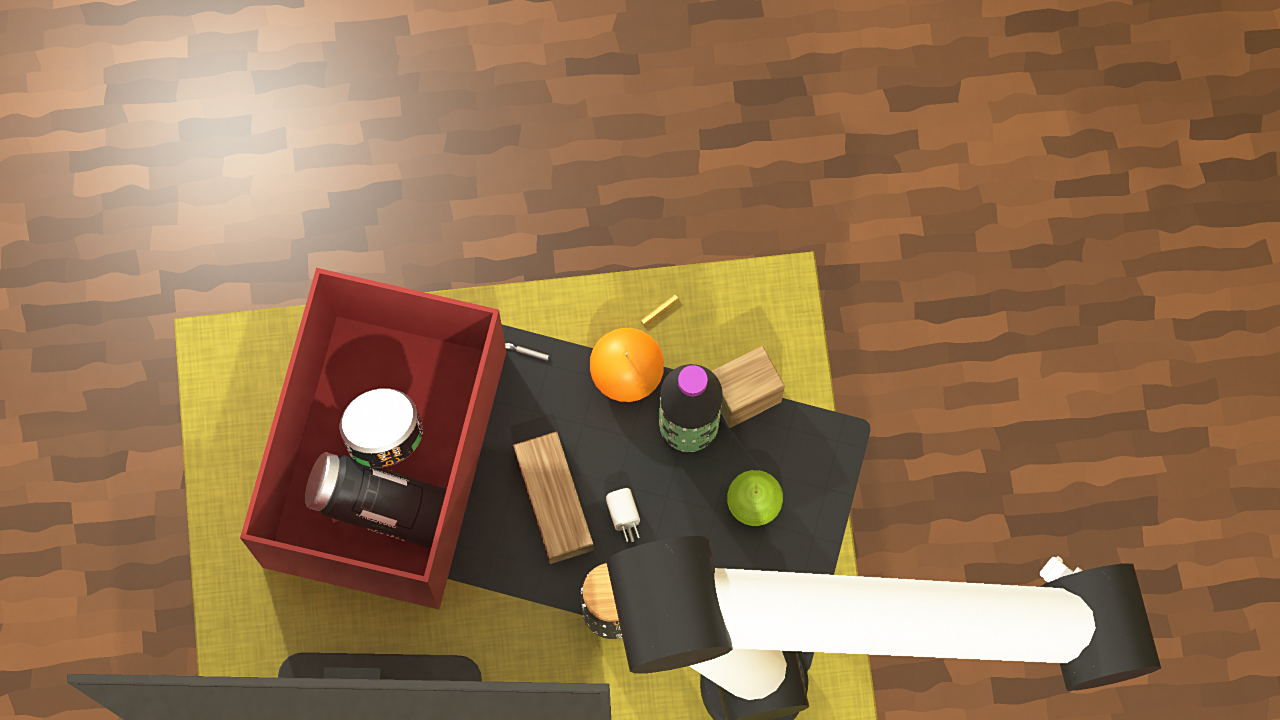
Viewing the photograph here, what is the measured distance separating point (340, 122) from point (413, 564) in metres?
1.101

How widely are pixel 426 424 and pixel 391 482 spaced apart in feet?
0.409

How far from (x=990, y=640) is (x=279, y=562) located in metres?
0.857

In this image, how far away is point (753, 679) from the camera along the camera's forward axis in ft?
8.228

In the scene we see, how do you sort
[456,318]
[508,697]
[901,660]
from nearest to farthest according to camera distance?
[508,697] → [456,318] → [901,660]

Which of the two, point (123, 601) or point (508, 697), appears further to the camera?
point (123, 601)

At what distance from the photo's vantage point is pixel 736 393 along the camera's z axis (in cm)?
279.9

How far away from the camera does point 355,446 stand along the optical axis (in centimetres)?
273.1

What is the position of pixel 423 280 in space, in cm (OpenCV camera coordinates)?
(-30.9, -11.4, 368.4)

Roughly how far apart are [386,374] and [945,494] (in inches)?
40.61

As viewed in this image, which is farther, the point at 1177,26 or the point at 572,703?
the point at 1177,26

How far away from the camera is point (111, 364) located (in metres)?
3.650

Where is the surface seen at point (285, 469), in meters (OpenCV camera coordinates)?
(-0.385, 0.119, 2.797)

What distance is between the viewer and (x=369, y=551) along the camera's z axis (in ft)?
9.271

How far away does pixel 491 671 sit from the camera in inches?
110.05

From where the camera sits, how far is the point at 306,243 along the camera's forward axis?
3.698 metres

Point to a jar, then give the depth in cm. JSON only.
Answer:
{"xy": [375, 499], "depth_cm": 274.4}

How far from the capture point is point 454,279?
3684mm

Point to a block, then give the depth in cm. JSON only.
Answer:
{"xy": [553, 497], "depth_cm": 280.7}
